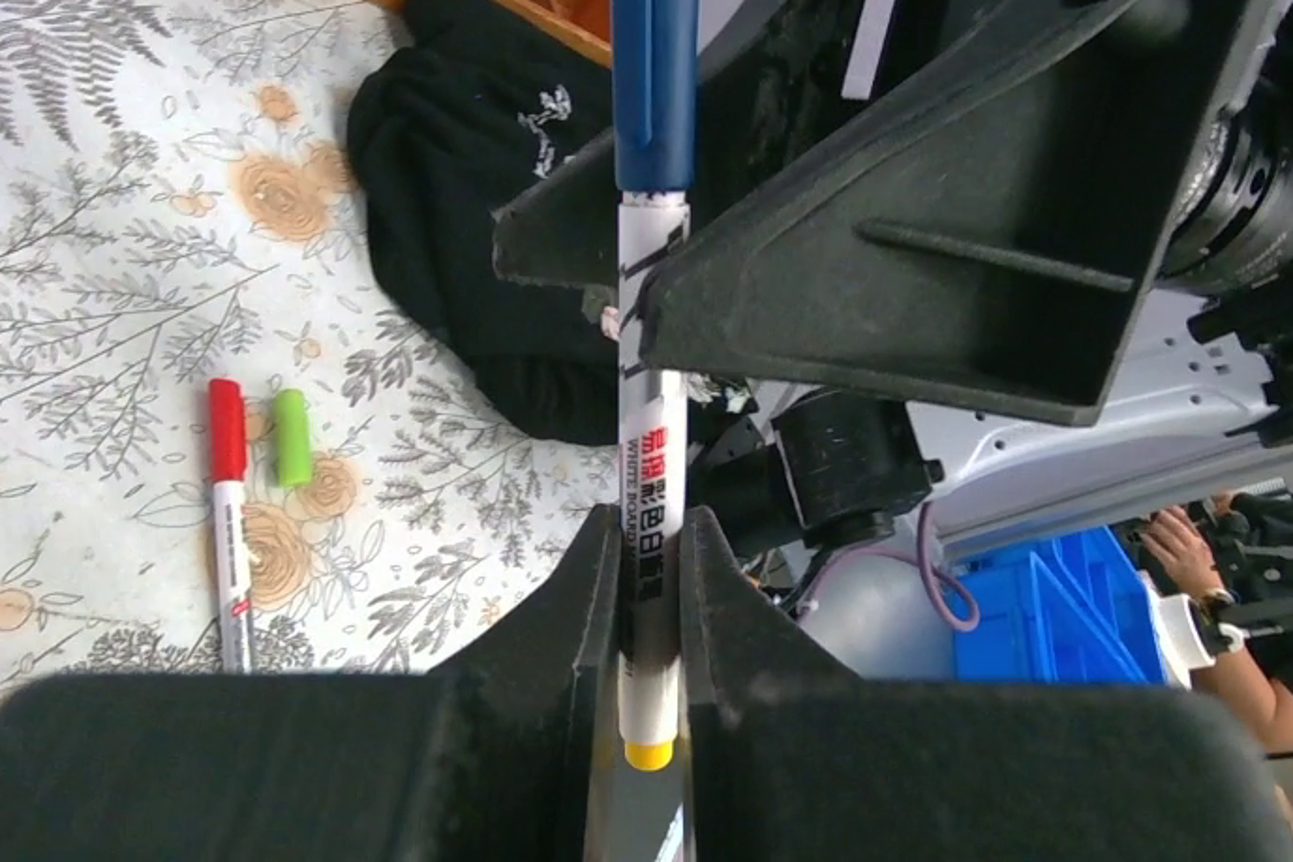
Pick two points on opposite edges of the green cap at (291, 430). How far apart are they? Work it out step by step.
True span ≈ 4.2 cm
Opposite edges: (289, 389), (296, 486)
Apparent span = √((296 − 289)² + (486 − 389)²) = 97 px
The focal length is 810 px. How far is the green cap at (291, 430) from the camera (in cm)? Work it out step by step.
Depth = focal length × true span ÷ apparent span = 810 × 4.2 ÷ 97 = 35.1 cm
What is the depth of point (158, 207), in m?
0.330
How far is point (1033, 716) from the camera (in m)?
0.033
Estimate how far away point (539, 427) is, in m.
0.425
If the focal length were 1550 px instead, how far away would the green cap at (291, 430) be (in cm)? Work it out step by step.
Depth = focal length × true span ÷ apparent span = 1550 × 4.2 ÷ 97 = 67.1 cm
